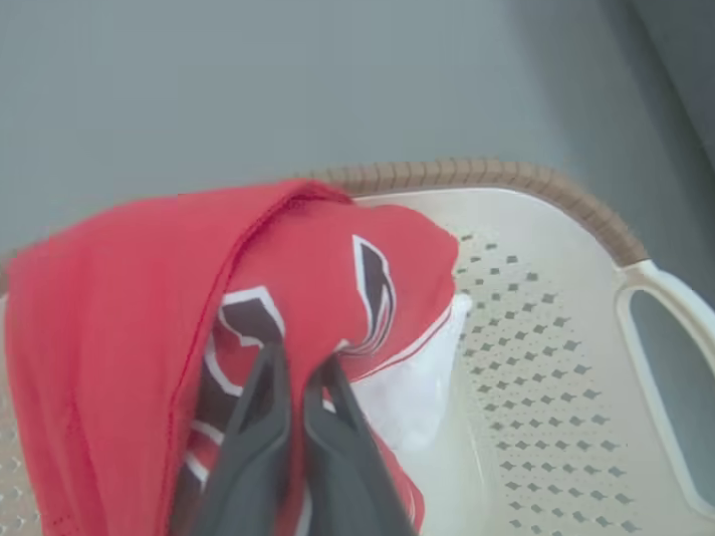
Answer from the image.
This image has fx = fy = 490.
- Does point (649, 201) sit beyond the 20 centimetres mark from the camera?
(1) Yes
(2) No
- 1
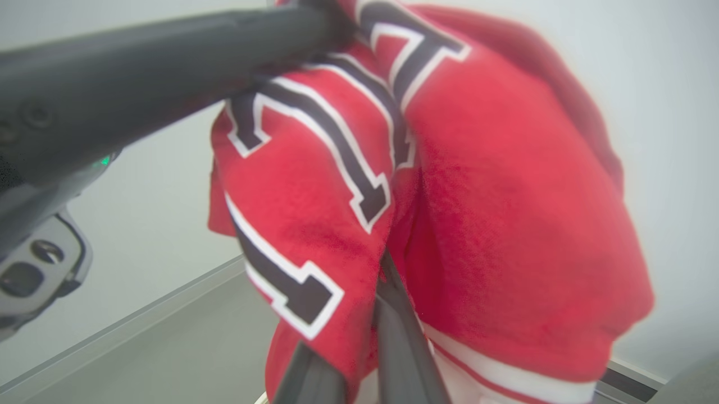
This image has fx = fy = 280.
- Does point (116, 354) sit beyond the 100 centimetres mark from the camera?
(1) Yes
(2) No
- 2
